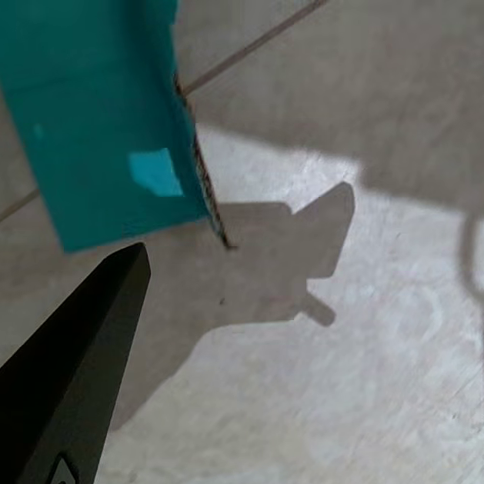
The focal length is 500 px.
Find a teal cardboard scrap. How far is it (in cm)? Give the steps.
Position in the image: (80, 52)
Opposite edges: (15, 126), (181, 101)
Size in the image = √((181 - 15)² + (126 - 101)²) = 168 px
Physical size ≈ 6.8 cm
Distance = focal length · physical size / size in the image = 500 · 6.8 / 168 = 20.2 cm
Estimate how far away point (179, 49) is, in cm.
20.0
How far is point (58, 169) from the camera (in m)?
0.21
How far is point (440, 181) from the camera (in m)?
0.23
